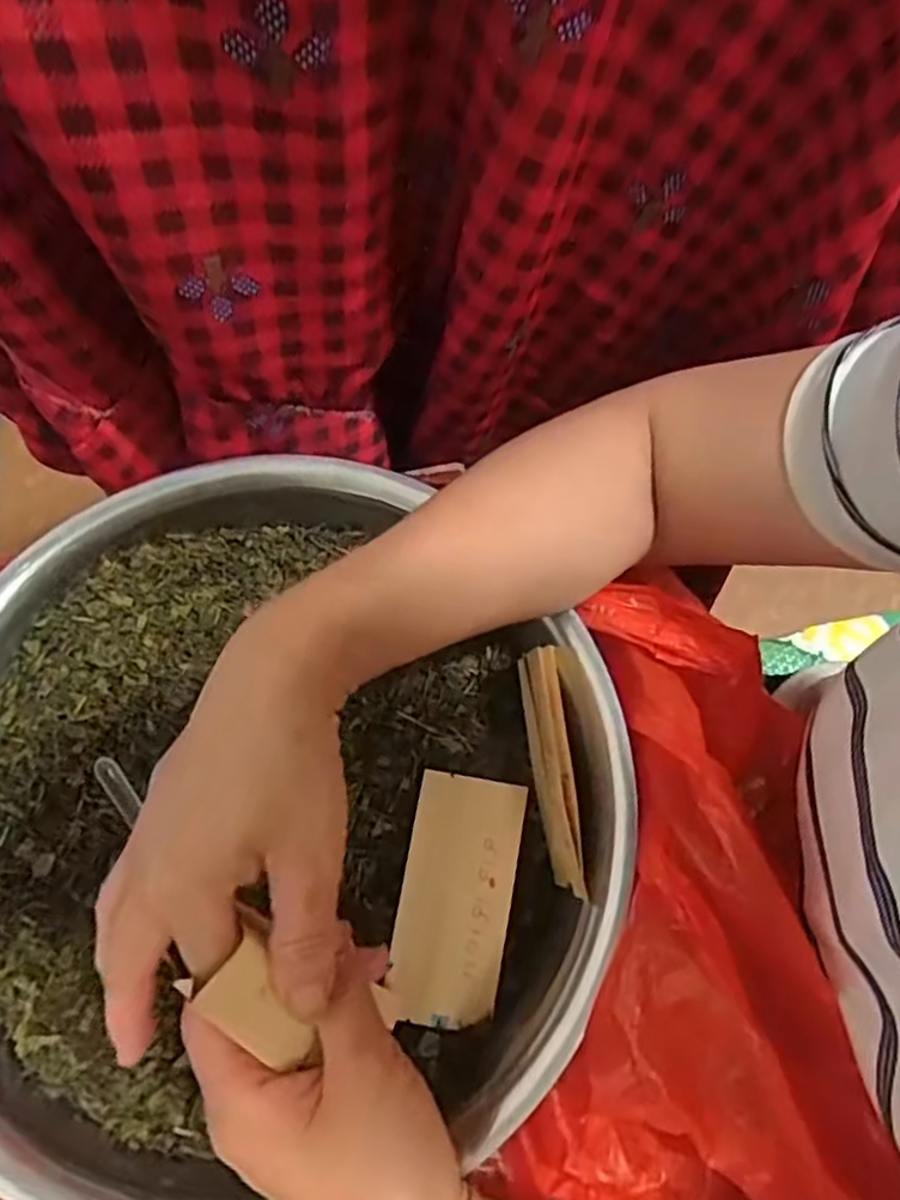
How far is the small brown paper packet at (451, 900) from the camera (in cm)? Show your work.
Opposite edges: (477, 777), (430, 1028)
Actual size: about 12.0 cm
Size in the image = sqrt((477 - 430)^2 + (1028 - 777)^2) = 255 px
Focal length: about 760 px
Depth = focal length * actual size / size in the image = 760 * 12.0 / 255 = 35.8 cm
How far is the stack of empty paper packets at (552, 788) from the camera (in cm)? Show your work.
Opposite edges: (539, 646), (576, 898)
Actual size: about 12.0 cm
Size in the image = sqrt((576 - 539)^2 + (898 - 646)^2) = 255 px
Depth = focal length * actual size / size in the image = 760 * 12.0 / 255 = 35.8 cm
